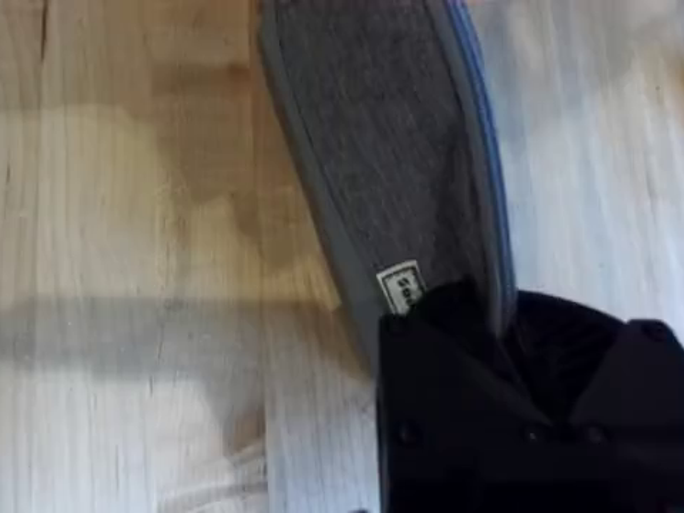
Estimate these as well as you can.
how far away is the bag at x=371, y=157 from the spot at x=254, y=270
83 mm

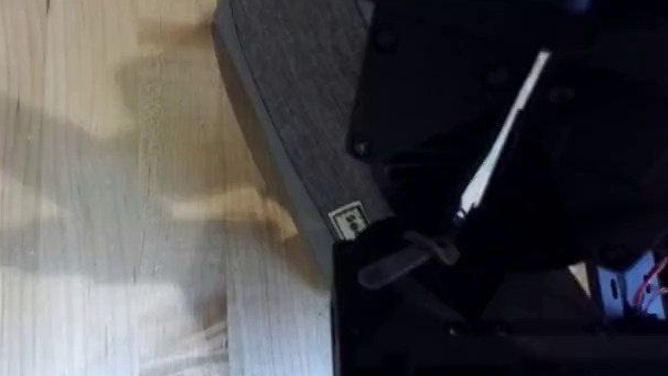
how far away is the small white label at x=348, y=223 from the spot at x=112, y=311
133 mm

